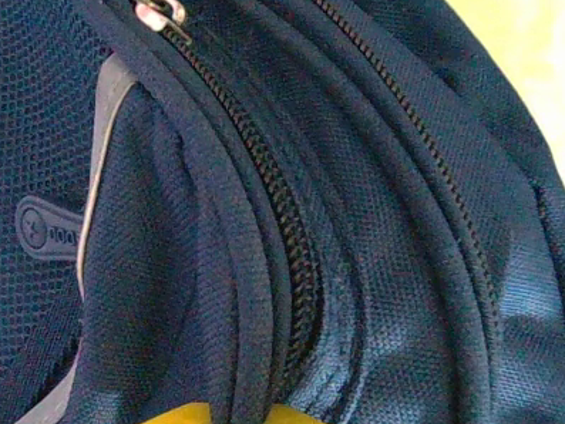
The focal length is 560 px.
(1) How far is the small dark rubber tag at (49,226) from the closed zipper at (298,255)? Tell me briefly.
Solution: My estimate is 0.066 m.
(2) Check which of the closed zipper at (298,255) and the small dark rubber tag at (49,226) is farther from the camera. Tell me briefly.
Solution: It would be the small dark rubber tag.
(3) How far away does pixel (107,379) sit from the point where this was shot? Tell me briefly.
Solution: It's roughly 0.106 m from the lens.
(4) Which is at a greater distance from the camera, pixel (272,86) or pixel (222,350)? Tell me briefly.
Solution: Pixel (272,86) lies farther out.
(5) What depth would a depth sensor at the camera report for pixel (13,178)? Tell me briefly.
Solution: Its depth is about 0.125 m.
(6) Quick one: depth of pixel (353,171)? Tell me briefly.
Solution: 0.113 m or so.
